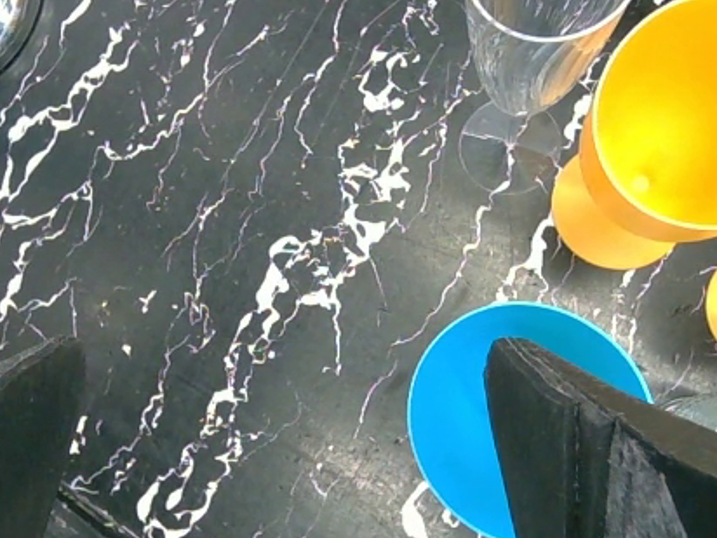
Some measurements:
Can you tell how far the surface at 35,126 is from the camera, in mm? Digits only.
467
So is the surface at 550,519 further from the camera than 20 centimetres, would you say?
Nope.
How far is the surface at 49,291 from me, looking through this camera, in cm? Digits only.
45.1
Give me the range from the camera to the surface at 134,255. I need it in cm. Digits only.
44.4
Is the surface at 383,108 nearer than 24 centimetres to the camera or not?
Nope.
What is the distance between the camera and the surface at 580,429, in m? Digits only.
0.102
